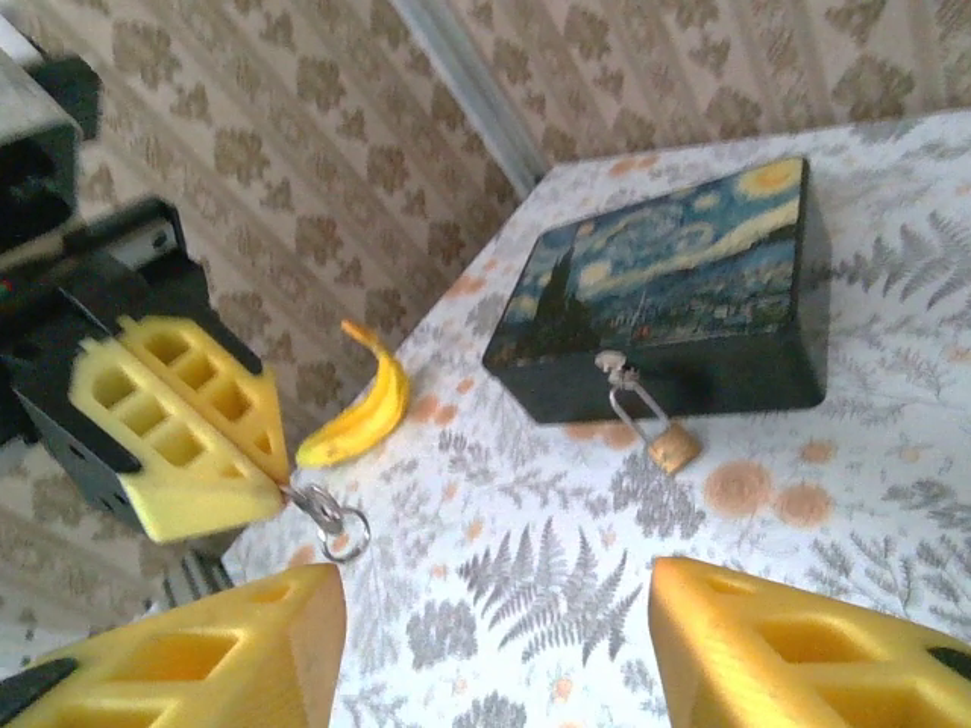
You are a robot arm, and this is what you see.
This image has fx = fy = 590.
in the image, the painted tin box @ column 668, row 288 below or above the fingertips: above
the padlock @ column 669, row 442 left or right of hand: right
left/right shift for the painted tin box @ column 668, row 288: 128 millimetres to the right
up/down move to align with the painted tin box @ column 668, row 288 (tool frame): 58 millimetres down
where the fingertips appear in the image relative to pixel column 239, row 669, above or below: above
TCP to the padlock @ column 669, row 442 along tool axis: 280 millimetres
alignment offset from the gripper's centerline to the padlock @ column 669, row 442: 126 millimetres to the right; 153 millimetres down
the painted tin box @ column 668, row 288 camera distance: 421 millimetres
